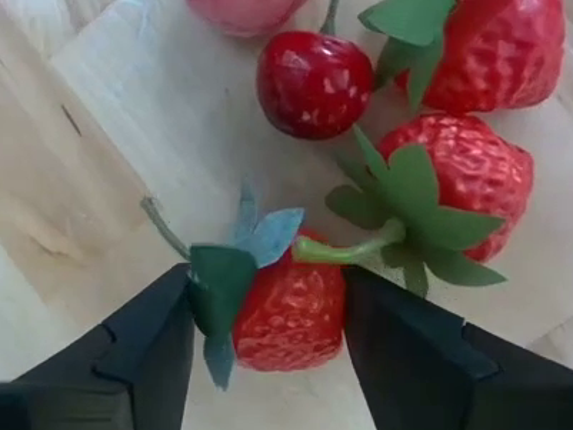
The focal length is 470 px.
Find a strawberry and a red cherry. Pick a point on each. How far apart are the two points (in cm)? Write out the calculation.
Strawberry: at (483, 167), depth ≈ 8.7 cm
Red cherry: at (315, 72), depth ≈ 9.3 cm
Offset in the image plane ≈ 3.6 cm
Depth offset = 9.3 - 8.7 = 0.6 cm
Total distance = sqrt(offset in the image plane^2 + depth offset^2) = sqrt(3.6^2 + 0.6^2) = 3.6 cm
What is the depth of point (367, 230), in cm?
10.9
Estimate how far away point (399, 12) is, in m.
0.081
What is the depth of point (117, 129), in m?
0.119
